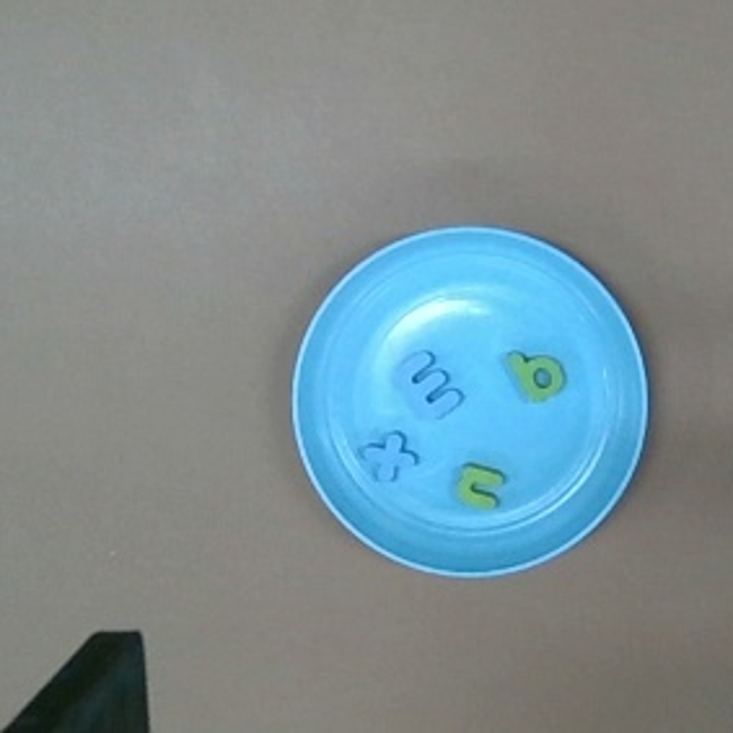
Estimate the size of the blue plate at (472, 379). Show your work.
True size ≈ 19.9 cm
Edges: (293, 402), (646, 402)
Size in the image = 646 - 293 = 353 px
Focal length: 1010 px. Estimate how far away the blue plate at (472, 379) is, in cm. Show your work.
Distance = focal length * true size / size in the image = 1010 * 19.9 / 353 = 56.9 cm
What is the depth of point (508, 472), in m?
0.588
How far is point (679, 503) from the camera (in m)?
0.596
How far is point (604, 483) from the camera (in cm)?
57.6
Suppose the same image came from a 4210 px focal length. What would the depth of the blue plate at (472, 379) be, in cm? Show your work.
Distance = focal length * true size / size in the image = 4210 * 19.9 / 353 = 237.3 cm
